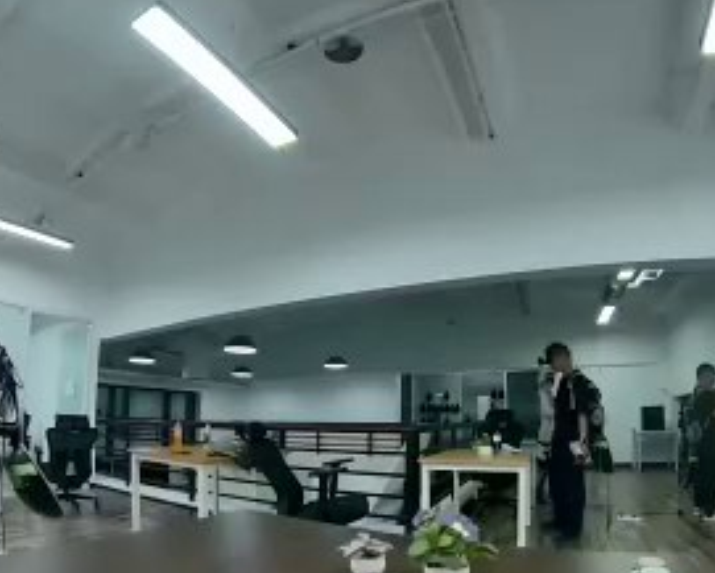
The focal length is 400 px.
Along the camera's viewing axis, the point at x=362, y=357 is 567 cm out.
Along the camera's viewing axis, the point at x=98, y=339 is 495 cm out.
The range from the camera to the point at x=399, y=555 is 68 cm.
